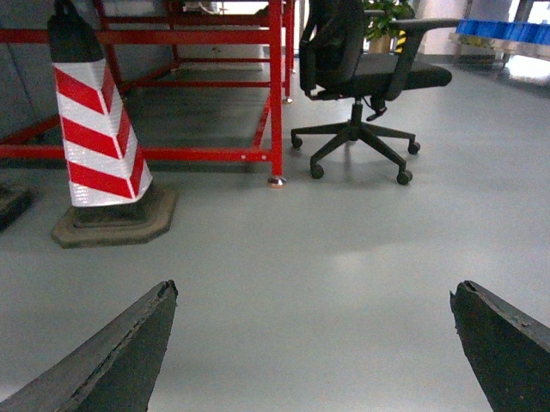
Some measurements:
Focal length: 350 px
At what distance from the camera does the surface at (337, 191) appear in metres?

Looks like 1.40 m.

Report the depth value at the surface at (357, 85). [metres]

1.30 m from the camera.

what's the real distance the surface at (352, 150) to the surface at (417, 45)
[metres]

Approximately 0.65 m.

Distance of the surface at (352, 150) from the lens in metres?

Looks like 1.80 m.

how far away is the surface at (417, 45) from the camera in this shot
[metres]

Around 1.23 m.

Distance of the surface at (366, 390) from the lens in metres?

0.70 m.

